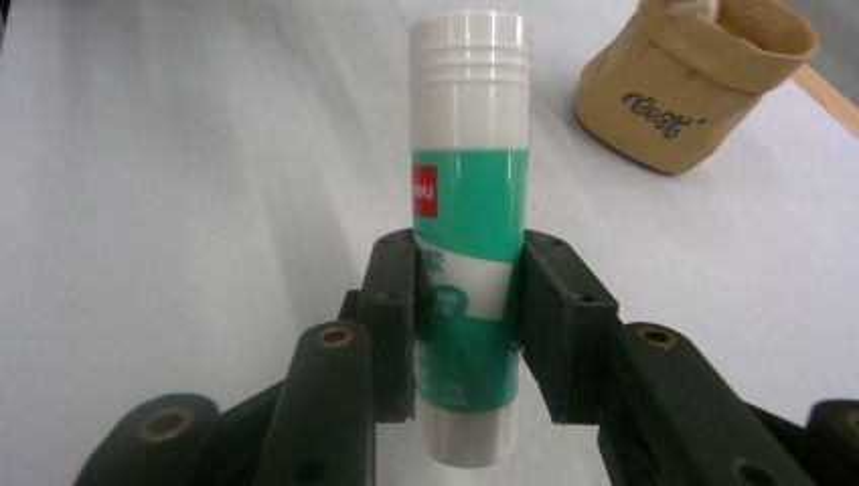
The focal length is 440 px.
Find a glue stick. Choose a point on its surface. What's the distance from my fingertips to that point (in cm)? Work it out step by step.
Where the fingertips would meet: at (463, 268), depth ≈ 11.2 cm
Glue stick: at (469, 45), depth ≈ 8.3 cm
Ahead = object depth − fingertip depth = 8.3 − 11.2 = -2.9 cm
Right of the fingertips ≈ -0.1 cm
Down from the fingertips ≈ -4.4 cm
Straight-line distance = √(ahead² + right² + down²) = √((-2.9)² + (-0.1)² + (-4.4)²) = 5.3 cm
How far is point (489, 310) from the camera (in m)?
0.092
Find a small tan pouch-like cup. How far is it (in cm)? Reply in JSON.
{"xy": [677, 77], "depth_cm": 20.3}
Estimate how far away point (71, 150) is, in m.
0.177
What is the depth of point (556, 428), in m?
0.157
